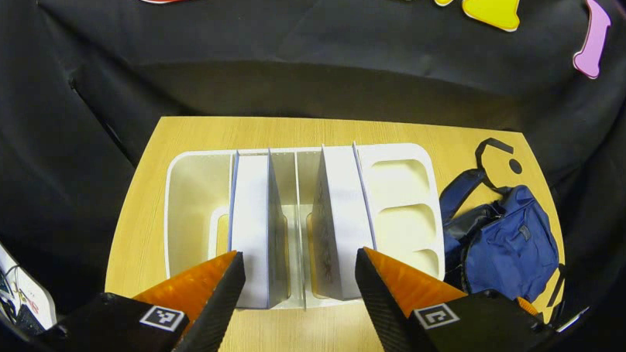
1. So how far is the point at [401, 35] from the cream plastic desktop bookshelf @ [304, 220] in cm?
around 40.6 centimeters
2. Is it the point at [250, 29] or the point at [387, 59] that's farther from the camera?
the point at [387, 59]
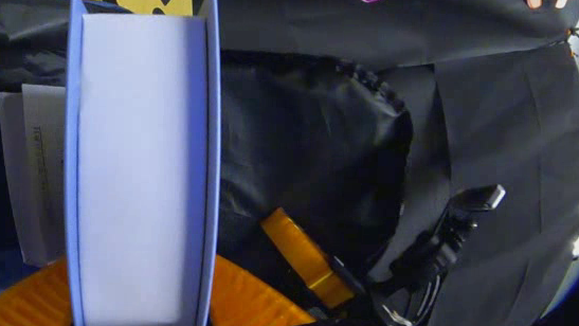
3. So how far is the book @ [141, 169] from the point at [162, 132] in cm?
around 1.3 centimeters
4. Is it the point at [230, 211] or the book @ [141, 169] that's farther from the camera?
the point at [230, 211]
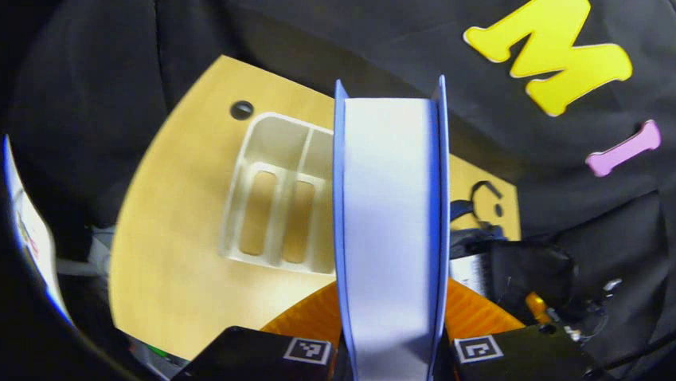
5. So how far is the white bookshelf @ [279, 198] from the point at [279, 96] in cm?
around 28.0 centimeters
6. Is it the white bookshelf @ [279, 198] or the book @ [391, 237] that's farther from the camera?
the white bookshelf
